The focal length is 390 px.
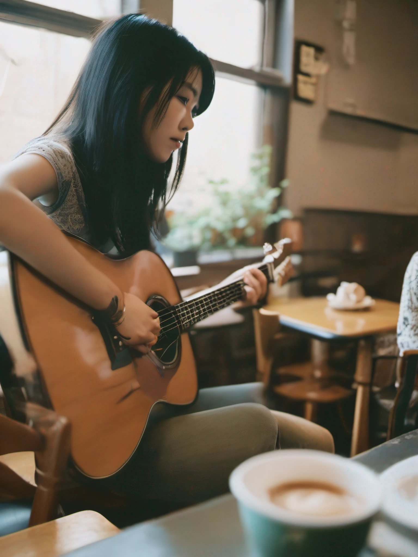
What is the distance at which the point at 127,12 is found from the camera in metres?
1.00

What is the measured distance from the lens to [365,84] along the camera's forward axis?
1.53 metres

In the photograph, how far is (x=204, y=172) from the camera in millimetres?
1502

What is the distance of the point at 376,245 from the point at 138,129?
118 centimetres

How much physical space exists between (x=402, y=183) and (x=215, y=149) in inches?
29.0

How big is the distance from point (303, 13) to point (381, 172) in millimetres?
659

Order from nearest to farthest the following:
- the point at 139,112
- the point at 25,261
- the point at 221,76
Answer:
the point at 25,261 → the point at 139,112 → the point at 221,76

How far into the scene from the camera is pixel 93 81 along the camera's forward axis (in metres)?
0.72

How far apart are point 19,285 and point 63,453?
265mm

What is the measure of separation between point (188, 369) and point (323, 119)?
1.23m

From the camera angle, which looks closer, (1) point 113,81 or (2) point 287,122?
(1) point 113,81

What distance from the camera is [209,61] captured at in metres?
0.82

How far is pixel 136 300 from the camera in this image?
2.40 feet

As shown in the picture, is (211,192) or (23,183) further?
(211,192)

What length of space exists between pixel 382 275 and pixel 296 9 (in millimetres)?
1043

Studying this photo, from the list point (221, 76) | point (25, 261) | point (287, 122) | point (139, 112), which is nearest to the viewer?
point (25, 261)

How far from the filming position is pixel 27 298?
60cm

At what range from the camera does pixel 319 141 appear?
1596 millimetres

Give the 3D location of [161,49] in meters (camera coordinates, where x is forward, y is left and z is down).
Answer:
(0.73, 0.09, -0.43)

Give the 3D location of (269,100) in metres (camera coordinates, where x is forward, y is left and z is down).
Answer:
(1.54, -0.24, -0.70)

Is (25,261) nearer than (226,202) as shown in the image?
Yes

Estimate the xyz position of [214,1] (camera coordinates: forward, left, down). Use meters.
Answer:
(1.21, -0.02, -0.85)

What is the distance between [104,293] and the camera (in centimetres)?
67
